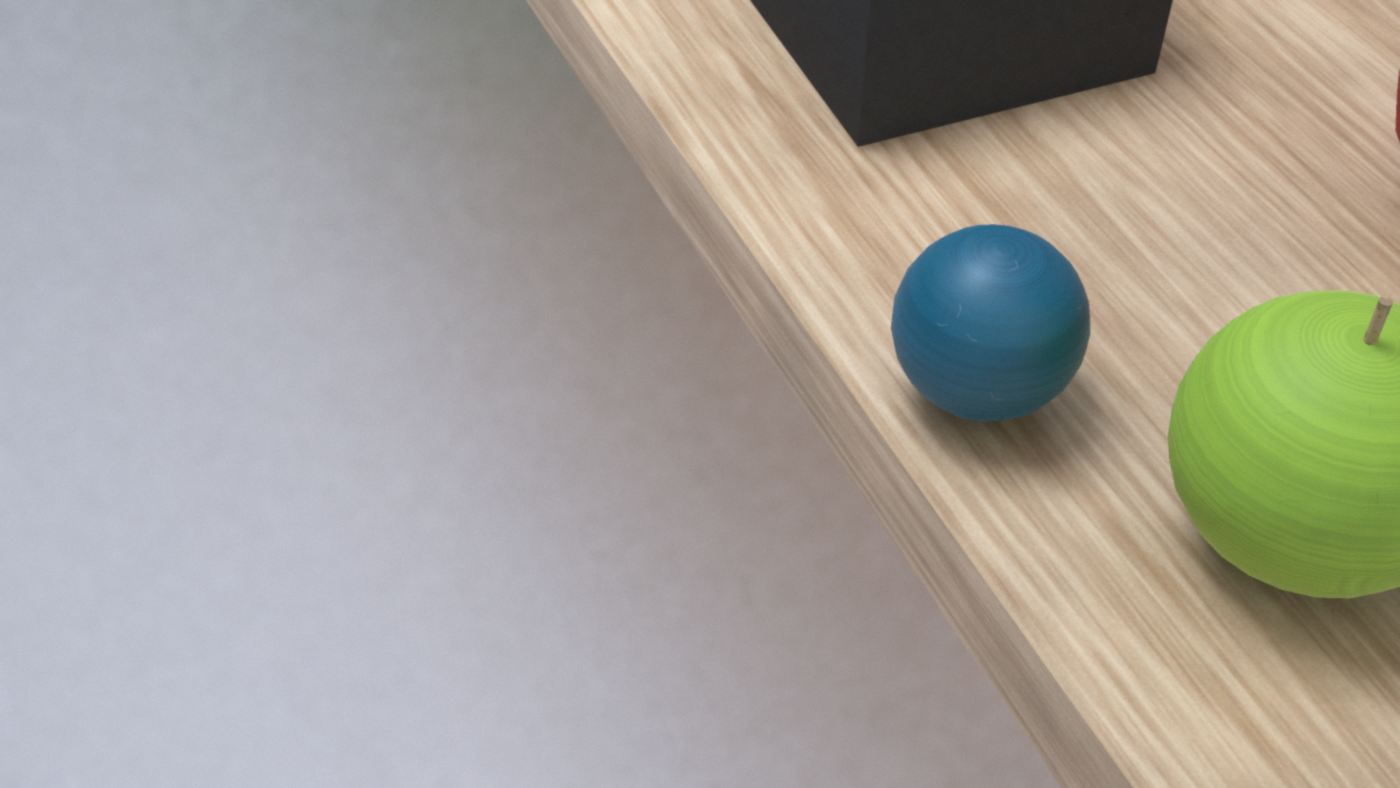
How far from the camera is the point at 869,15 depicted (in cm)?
41.7

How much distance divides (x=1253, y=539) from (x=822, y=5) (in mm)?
191

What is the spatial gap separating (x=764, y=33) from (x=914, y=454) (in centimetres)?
16.3

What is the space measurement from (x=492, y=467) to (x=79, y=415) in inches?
11.99

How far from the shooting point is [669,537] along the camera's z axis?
1.15 m

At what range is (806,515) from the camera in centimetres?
116.1

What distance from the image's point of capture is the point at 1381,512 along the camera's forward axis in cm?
30.9

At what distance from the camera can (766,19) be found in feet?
1.59

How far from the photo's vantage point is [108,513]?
3.803 ft

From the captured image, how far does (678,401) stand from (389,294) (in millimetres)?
251

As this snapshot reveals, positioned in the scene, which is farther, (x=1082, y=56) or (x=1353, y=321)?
(x=1082, y=56)

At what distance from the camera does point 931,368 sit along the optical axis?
358 mm

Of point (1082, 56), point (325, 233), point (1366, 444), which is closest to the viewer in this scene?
point (1366, 444)

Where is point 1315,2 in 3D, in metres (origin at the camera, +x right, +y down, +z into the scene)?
(0.179, -0.114, 0.495)

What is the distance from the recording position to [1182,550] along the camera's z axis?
35.4 cm

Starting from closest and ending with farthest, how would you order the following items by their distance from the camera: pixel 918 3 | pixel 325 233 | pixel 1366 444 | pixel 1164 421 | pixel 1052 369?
1. pixel 1366 444
2. pixel 1052 369
3. pixel 1164 421
4. pixel 918 3
5. pixel 325 233

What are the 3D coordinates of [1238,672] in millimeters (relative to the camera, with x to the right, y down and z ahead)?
(105, 55, 333)

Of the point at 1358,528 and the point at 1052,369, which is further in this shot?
the point at 1052,369

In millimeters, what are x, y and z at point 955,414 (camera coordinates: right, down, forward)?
(55, 4, 368)

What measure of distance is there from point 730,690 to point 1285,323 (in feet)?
2.53

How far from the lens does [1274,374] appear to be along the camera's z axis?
0.32 meters

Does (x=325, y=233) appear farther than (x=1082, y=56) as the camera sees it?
Yes

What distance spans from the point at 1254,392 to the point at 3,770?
2.965 ft
